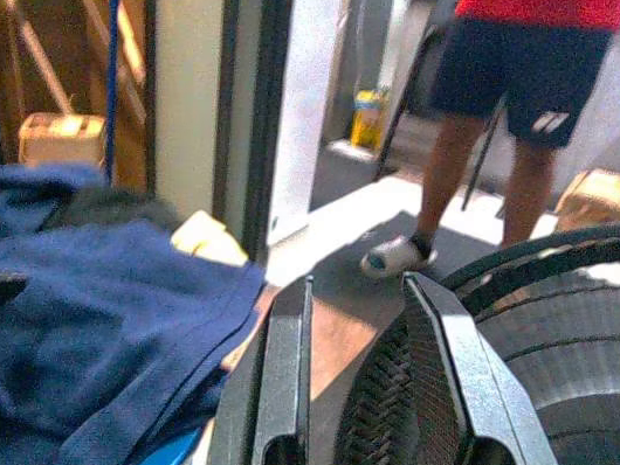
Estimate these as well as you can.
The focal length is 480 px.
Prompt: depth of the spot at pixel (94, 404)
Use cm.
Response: 19.9 centimeters.

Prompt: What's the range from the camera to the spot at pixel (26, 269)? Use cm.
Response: 21.6 centimeters.

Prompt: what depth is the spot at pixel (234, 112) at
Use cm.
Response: 102.5 centimeters.

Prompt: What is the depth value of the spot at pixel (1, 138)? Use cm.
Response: 41.4 centimeters.

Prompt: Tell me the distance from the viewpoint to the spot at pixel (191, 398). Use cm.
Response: 19.4 centimeters.

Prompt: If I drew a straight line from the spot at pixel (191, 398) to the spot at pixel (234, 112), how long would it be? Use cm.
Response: 90.1 centimeters.

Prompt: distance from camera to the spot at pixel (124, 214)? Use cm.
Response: 31.0 centimeters.

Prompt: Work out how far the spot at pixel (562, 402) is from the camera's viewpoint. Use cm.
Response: 23.6 centimeters.

